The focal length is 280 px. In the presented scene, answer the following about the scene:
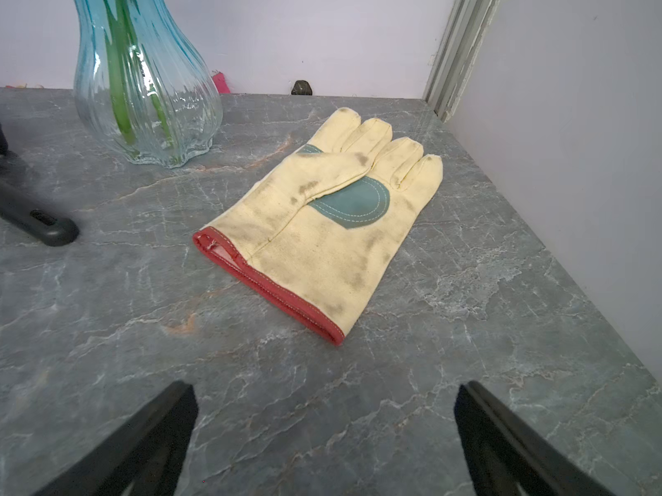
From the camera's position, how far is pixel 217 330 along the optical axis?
0.17 m

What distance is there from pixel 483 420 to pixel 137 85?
273 mm

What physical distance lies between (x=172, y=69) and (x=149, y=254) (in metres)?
0.14

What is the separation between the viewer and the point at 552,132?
0.31 meters

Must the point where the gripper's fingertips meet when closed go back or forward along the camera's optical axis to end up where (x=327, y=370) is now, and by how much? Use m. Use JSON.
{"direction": "forward", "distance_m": 0.070}

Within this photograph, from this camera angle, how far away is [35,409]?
0.448 ft

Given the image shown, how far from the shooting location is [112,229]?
0.673 ft

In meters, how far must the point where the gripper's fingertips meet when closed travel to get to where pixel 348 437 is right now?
0.07

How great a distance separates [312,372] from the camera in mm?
164

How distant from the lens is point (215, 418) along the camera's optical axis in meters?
0.14

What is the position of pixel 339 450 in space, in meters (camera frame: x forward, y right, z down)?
(0.145, 0.004, 0.097)

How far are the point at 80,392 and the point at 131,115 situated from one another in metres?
0.18

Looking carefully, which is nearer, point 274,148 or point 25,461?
point 25,461

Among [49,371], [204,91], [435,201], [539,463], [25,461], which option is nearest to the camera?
[539,463]

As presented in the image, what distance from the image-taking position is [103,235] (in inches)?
7.90

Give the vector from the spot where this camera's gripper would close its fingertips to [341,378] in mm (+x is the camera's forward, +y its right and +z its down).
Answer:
(68, 9, 22)

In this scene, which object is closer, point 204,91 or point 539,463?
point 539,463

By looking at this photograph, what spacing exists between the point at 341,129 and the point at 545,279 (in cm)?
23.1

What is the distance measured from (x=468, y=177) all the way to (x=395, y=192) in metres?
0.11

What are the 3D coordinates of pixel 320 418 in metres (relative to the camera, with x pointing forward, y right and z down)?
(0.152, -0.006, 0.086)

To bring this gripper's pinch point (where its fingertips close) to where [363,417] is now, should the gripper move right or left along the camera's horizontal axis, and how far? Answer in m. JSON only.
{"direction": "right", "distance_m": 0.020}

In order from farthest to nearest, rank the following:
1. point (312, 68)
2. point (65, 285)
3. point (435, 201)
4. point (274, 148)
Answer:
1. point (312, 68)
2. point (274, 148)
3. point (435, 201)
4. point (65, 285)

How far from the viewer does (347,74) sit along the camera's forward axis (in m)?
0.40

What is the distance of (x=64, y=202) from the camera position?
21.3 cm

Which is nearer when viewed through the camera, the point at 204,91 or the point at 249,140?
the point at 204,91

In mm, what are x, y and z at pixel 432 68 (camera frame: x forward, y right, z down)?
(414, 150, -249)

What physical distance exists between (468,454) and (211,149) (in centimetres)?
29.5
